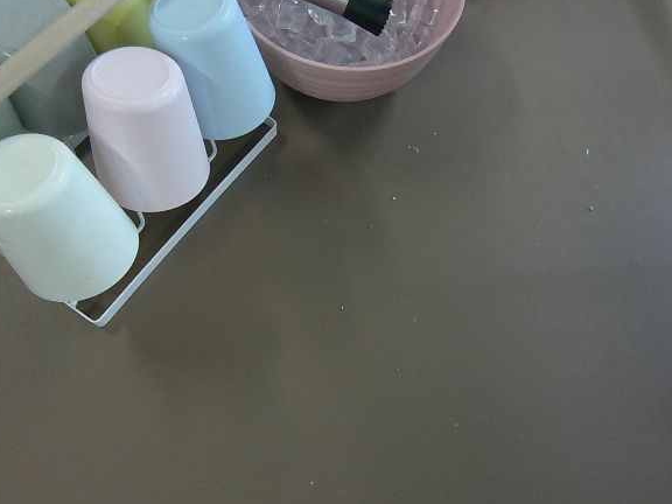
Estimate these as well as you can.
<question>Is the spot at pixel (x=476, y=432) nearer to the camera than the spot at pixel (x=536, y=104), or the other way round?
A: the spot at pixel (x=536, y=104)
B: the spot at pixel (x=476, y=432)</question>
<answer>B</answer>
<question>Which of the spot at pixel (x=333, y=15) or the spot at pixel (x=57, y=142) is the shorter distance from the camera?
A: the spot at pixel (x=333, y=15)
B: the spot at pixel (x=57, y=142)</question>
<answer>B</answer>
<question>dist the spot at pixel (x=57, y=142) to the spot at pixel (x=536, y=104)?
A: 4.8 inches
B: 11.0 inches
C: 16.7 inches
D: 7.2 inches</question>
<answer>C</answer>
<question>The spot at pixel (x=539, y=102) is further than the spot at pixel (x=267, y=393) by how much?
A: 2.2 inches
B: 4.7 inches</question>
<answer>B</answer>
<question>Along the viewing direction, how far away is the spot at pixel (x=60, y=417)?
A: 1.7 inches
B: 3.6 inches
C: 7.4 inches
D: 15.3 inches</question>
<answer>D</answer>
